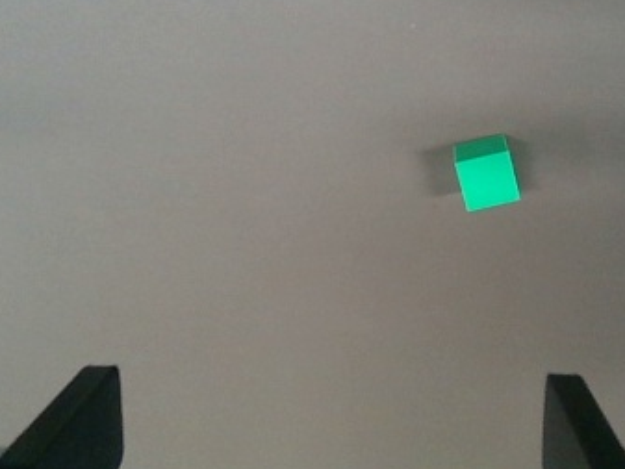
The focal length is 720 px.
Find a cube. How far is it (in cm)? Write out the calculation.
Position in the image: (486, 173)
Edges: (477, 138), (494, 206)
Apparent span = sqrt((494 - 477)**2 + (206 - 138)**2) = 70 px
Physical span ~ 4.6 cm
Distance = focal length * physical span / apparent span = 720 * 4.6 / 70 = 47.3 cm
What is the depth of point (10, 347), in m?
0.542
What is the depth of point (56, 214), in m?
0.503
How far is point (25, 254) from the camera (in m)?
0.515
